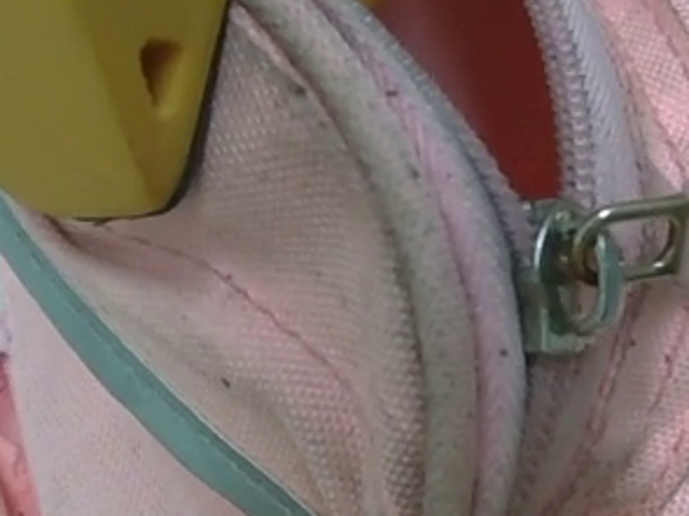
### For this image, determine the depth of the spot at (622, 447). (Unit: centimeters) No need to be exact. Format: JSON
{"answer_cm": 10}

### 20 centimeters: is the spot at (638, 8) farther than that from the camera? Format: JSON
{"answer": false}

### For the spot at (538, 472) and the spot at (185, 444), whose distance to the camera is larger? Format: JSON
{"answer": "spot at (185, 444)"}

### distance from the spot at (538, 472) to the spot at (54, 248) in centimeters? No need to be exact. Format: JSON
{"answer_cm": 6}

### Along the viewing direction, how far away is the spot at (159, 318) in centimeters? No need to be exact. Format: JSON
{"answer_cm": 10}

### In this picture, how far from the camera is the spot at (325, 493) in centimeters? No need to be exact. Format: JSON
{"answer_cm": 9}

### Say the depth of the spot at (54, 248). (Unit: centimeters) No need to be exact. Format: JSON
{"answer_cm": 10}

